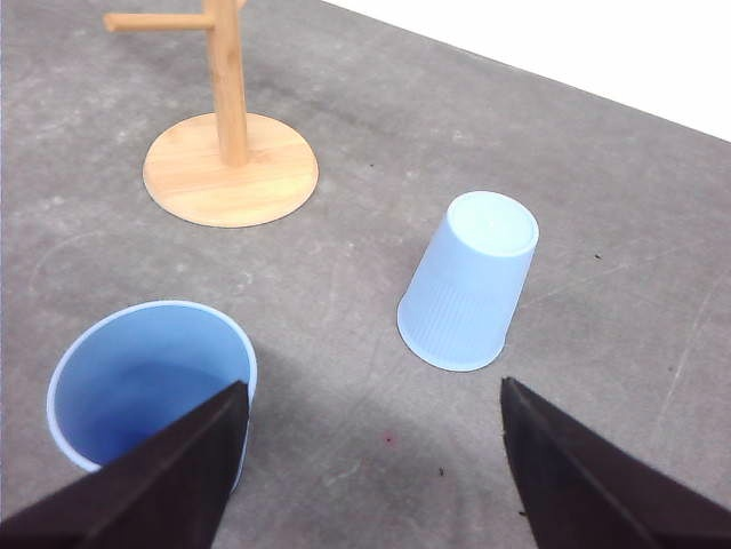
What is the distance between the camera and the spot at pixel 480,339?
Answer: 34.4 centimetres
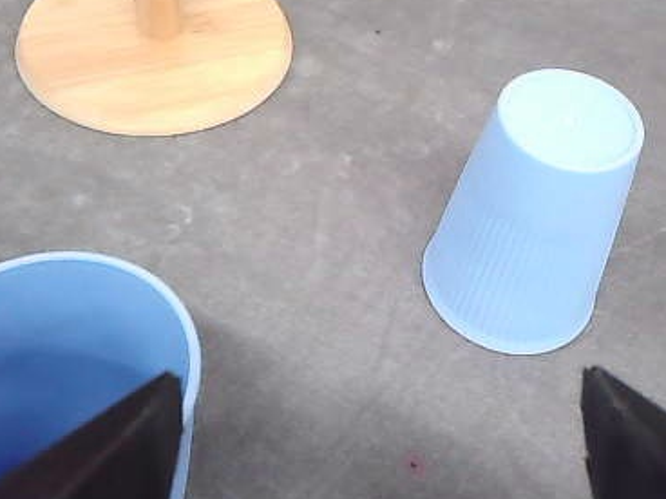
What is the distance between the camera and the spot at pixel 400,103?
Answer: 45.7 centimetres
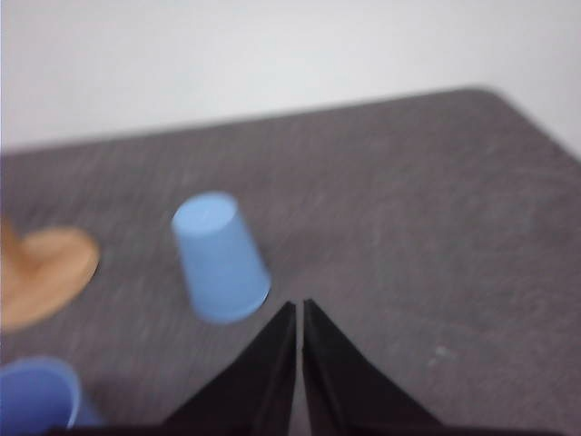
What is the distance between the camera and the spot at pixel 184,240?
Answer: 35.5 centimetres
